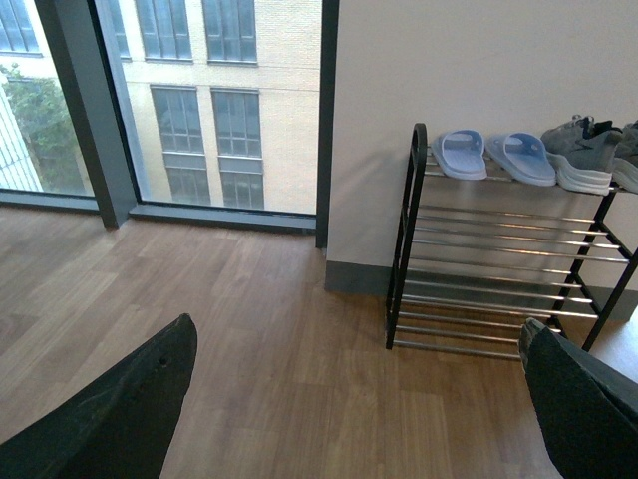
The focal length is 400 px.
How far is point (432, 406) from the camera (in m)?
0.88
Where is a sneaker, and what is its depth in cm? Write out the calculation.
Pixel: (581, 145)
Opposite edges: (545, 146), (613, 160)
Size in pixels = sqrt((613 - 545)^2 + (160 - 146)^2) = 69 px
Physical size: about 12.9 cm
Distance = focal length * physical size / size in pixels = 400 * 12.9 / 69 = 74.8 cm
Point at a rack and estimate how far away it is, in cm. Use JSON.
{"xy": [554, 286], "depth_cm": 108.4}
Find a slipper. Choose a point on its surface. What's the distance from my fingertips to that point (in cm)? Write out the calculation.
Where the fingertips would meet: pixel (353, 328), depth: about 10.2 cm
Slipper: pixel (457, 150), depth: about 83.5 cm
Forward = object depth - fingertip depth = 83.5 - 10.2 = 73.3 cm
Right of the fingertips: about 28.2 cm
Down from the fingertips: about -22.0 cm
Distance = sqrt(forward^2 + right^2 + down^2) = sqrt(73.3^2 + 28.2^2 + (-22.0)^2) = 81.6 cm
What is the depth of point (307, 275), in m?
1.27
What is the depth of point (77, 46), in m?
1.25
